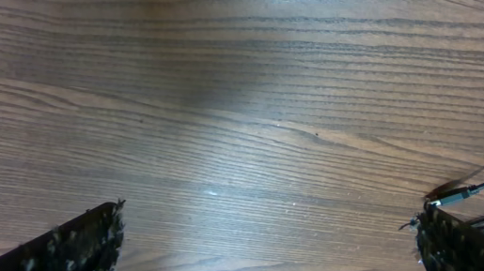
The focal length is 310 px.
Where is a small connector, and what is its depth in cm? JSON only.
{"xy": [448, 197], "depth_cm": 30.8}
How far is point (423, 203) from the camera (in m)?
0.313
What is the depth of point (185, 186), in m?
0.276
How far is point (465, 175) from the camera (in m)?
0.304
